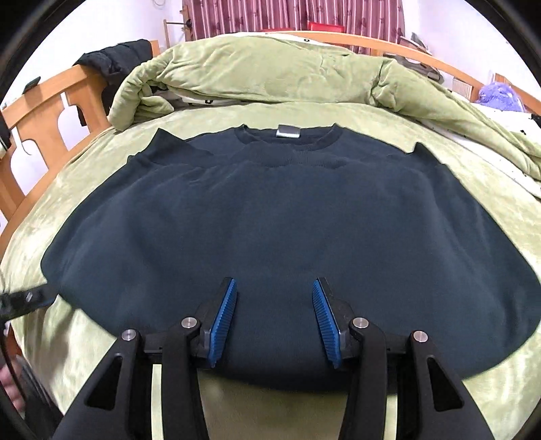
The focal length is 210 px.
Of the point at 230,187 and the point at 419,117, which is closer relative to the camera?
the point at 230,187

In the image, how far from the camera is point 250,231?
15.9 centimetres

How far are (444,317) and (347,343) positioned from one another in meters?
0.094

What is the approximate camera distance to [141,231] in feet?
0.525

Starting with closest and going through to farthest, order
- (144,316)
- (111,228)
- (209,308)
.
(209,308) → (144,316) → (111,228)

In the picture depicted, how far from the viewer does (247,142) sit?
0.975ft

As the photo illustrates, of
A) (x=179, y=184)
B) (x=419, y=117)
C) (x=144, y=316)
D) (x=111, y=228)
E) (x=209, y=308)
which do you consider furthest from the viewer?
(x=419, y=117)

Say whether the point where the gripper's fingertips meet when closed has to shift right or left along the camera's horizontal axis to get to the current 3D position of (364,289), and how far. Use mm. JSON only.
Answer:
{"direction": "right", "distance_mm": 57}

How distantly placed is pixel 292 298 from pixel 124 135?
743 mm

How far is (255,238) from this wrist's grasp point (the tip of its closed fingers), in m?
0.043

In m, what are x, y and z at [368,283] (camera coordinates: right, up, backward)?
(0.062, -0.035, -0.126)

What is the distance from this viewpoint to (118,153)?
39.5 cm

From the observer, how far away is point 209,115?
1.537 feet

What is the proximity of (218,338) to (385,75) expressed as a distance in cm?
67.6

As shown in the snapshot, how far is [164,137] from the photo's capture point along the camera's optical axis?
0.278m

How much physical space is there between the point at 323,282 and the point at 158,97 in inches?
30.02

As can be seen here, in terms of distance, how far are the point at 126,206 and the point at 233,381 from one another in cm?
19.5

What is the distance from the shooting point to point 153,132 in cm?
44.9

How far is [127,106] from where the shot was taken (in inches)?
19.15

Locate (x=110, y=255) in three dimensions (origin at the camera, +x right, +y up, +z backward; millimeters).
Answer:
(-147, -22, -143)

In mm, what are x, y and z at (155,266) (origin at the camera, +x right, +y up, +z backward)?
(-93, -27, -141)

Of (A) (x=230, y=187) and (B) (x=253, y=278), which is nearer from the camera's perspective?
(B) (x=253, y=278)

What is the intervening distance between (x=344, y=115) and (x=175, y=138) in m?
0.353

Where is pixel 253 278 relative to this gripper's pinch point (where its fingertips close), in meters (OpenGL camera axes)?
(-0.015, 0.005, -0.005)

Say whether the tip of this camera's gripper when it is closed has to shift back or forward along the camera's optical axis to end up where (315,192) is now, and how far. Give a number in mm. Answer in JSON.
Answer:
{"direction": "forward", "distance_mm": 52}

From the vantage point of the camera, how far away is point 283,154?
24.2 centimetres

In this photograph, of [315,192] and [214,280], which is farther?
[315,192]
